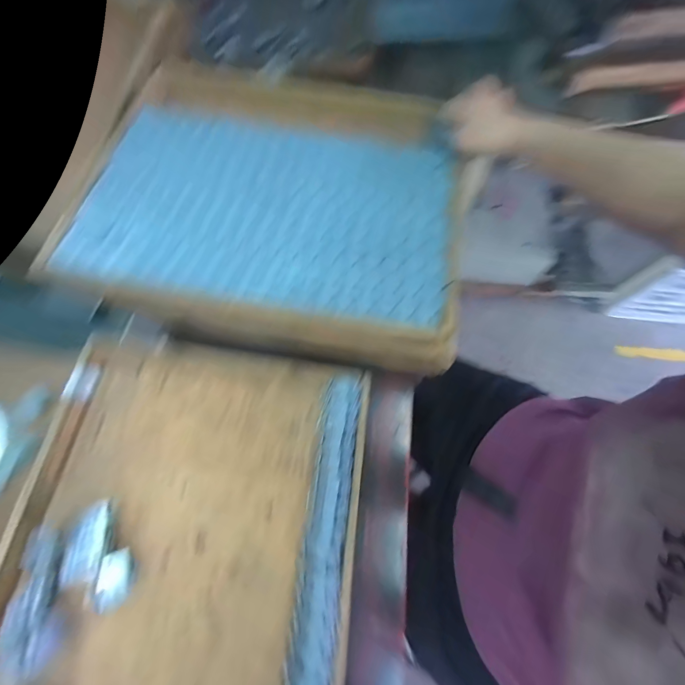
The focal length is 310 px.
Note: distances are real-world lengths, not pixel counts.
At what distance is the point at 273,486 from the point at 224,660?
0.19 m

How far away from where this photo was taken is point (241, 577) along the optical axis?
0.39 m

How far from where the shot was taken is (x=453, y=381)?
50.8cm

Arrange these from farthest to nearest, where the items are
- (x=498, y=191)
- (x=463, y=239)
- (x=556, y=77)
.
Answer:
(x=463, y=239) > (x=498, y=191) > (x=556, y=77)

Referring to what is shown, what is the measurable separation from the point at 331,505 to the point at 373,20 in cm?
117.6

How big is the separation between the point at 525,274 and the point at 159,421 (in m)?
1.21

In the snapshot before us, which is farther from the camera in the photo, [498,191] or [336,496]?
[498,191]

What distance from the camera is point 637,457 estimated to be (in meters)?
0.20

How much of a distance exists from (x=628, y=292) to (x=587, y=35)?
0.88 meters

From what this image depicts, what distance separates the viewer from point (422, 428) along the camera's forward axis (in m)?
0.50

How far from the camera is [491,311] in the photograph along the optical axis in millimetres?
1237

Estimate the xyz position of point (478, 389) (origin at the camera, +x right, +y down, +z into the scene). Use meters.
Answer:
(0.217, 0.075, 0.503)

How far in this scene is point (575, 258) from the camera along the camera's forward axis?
3.518 ft

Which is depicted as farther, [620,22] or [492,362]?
[492,362]

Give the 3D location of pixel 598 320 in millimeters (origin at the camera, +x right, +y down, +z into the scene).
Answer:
(965, -84, 1187)

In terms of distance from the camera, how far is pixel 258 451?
1.461 feet

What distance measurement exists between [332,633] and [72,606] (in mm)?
284

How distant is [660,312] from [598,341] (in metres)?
0.22

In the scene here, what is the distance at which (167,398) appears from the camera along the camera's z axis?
1.463 feet

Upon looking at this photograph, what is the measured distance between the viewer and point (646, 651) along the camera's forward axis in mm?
162

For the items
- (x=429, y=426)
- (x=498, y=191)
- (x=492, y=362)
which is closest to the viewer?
(x=429, y=426)

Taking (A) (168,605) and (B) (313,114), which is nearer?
(A) (168,605)

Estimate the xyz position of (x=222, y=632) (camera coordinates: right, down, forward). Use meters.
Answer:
(-0.142, 0.345, 0.373)
